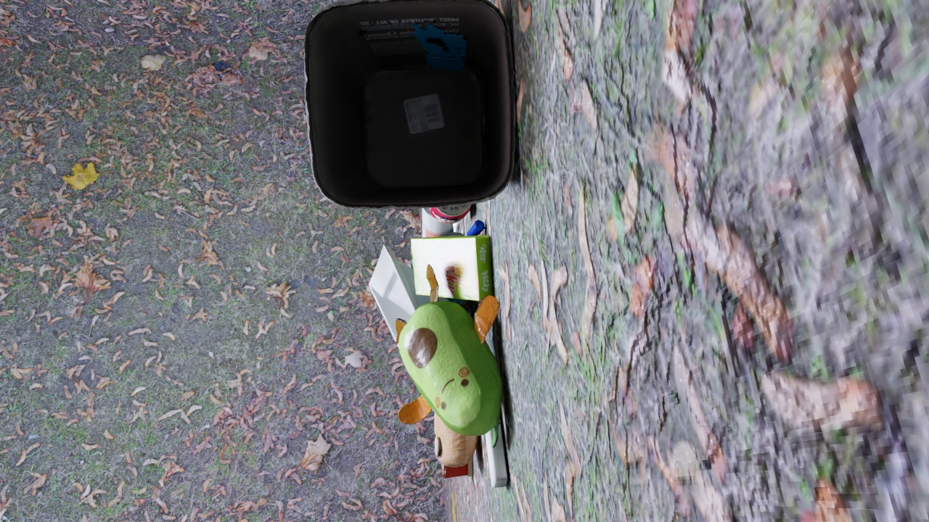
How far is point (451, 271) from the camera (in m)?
0.918
